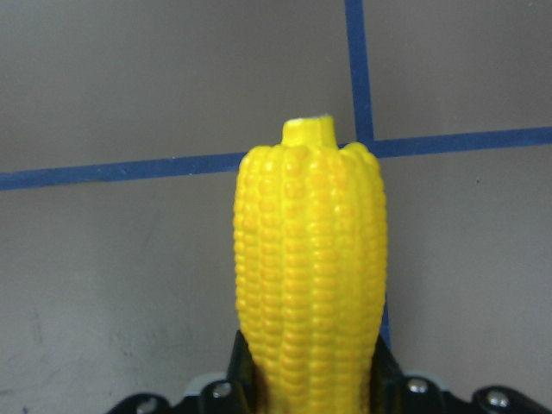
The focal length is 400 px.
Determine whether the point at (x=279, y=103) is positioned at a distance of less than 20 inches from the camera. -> Yes
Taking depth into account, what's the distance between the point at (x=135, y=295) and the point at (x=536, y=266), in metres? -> Somewhere around 0.229 metres.
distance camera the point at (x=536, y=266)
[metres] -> The point at (x=536, y=266) sits about 0.230 metres away.
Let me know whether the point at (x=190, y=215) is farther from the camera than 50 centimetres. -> No
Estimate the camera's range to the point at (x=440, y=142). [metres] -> It's 0.223 metres away.
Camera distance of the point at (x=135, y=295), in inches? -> I'd estimate 8.8 inches.
